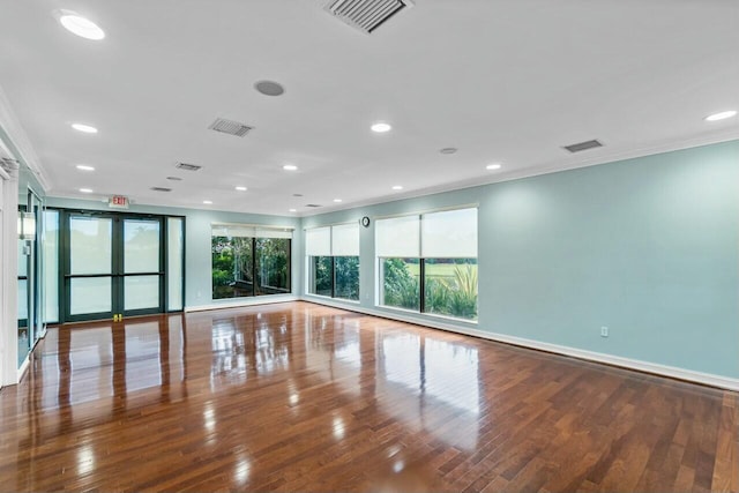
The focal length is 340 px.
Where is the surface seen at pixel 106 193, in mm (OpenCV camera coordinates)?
(-5274, -1066, 6914)

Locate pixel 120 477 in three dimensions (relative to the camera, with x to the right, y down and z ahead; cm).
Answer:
(-152, 141, 210)

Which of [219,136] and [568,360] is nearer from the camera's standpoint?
[219,136]

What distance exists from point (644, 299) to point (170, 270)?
8913mm

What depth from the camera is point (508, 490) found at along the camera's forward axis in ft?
6.52

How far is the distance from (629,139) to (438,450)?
12.0ft

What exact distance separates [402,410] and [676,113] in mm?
3533

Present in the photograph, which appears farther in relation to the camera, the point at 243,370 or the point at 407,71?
the point at 243,370

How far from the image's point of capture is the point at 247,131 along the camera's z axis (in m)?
3.38

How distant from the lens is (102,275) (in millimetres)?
7277

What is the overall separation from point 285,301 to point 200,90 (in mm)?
7805

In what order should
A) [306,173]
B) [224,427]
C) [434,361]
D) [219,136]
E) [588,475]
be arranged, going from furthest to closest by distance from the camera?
1. [306,173]
2. [434,361]
3. [219,136]
4. [224,427]
5. [588,475]

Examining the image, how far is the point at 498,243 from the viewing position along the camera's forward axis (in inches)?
215

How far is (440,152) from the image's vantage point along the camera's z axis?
414cm

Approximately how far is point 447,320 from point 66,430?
5.17 meters

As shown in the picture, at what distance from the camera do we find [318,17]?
5.82 ft

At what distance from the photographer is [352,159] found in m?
4.43

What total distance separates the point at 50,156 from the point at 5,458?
353cm

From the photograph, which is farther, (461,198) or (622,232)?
(461,198)

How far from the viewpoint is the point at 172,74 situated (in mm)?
2320

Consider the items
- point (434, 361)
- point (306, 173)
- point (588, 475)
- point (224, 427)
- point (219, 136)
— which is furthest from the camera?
point (306, 173)

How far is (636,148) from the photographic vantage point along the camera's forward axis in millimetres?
3957

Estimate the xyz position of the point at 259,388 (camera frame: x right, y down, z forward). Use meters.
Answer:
(-1.13, 1.46, 3.54)
